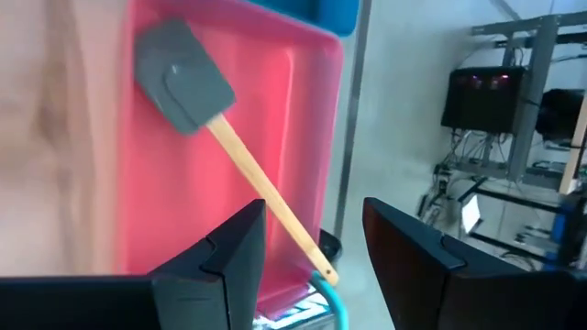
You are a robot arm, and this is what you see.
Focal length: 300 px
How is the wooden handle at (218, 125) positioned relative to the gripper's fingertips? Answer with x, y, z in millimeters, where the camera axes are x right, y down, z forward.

(-73, -51, 147)

